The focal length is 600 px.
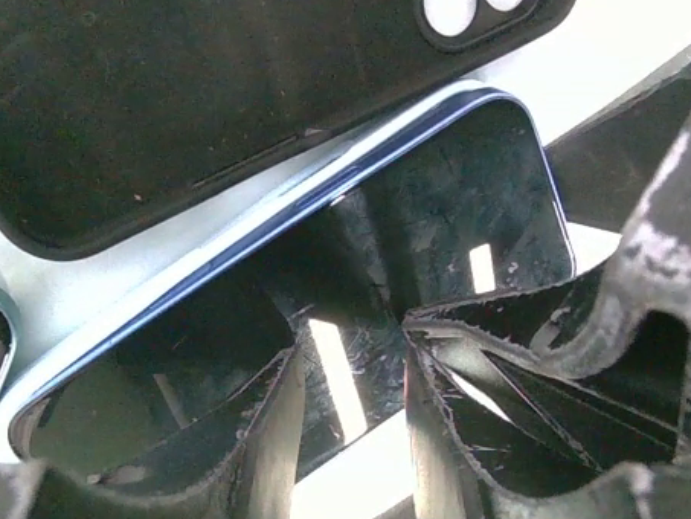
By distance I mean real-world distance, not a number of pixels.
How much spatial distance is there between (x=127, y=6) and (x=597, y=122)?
106 millimetres

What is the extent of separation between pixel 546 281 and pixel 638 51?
0.255ft

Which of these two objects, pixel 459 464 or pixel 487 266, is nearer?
pixel 459 464

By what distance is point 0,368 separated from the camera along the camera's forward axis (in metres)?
0.13

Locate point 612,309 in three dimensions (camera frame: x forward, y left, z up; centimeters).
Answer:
(5.0, -2.3, -0.4)

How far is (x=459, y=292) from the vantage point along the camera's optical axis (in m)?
0.17

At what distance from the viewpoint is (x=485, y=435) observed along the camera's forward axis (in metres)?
0.09

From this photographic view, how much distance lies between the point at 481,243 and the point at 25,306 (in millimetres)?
115

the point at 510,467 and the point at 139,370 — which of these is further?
the point at 139,370

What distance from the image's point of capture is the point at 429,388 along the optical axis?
0.371 feet

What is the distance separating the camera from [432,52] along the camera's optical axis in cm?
15.4

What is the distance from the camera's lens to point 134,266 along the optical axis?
145 mm

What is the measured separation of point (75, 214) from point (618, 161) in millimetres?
126

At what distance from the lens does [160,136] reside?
5.31 inches

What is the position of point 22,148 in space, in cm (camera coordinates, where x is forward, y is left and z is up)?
(12.4, 6.7, 2.3)

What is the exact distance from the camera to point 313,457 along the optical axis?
0.17 metres

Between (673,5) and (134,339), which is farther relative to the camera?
(673,5)

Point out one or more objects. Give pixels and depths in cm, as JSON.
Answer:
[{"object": "black phone case", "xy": [168, 63], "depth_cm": 13.1}]
